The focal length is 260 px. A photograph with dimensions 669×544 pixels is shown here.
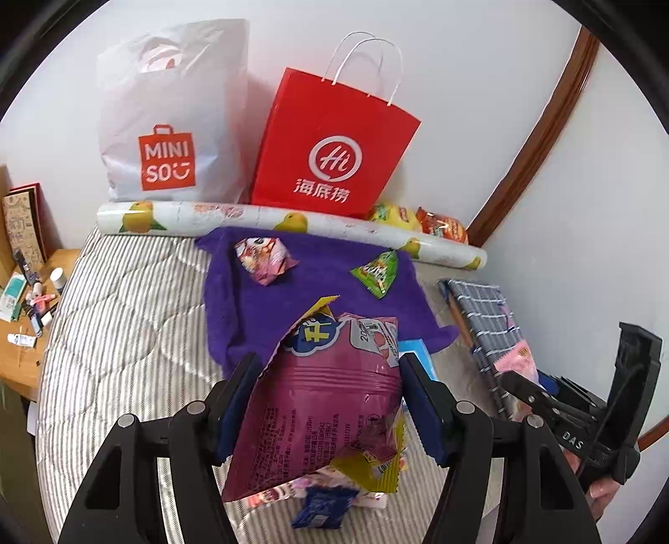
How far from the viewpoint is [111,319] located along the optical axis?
0.763 ft

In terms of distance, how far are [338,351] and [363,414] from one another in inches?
1.01

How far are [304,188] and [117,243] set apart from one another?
326 mm

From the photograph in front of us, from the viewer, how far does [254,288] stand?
34.5cm

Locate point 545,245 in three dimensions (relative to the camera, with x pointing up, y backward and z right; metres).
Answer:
(0.129, -0.533, 0.615)

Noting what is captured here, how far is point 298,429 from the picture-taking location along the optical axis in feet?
0.264

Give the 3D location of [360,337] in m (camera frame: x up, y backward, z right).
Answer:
(-0.019, -0.101, 0.012)

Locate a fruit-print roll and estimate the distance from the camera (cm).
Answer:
[292, 224], 38.9 cm

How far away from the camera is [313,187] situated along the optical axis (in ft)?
1.346

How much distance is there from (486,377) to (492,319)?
0.500 feet

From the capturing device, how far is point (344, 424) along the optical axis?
8.2cm

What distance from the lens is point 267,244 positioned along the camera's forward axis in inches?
13.20

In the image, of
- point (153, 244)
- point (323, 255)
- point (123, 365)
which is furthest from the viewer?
point (323, 255)

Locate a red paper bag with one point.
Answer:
(334, 147)

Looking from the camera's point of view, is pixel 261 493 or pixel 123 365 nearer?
pixel 261 493

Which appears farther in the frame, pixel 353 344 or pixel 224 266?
pixel 224 266

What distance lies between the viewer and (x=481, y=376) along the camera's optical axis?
404 mm

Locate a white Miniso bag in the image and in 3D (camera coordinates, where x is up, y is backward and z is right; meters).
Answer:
(166, 124), at (0.213, -0.229, -0.210)

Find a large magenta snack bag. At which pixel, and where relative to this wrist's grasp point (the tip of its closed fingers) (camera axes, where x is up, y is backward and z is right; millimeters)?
[325,401], offset (-5, 45, -1)

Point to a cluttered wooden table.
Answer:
[29, 301]

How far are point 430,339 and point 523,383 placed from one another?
0.666ft

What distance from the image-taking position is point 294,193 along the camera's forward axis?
16.17 inches
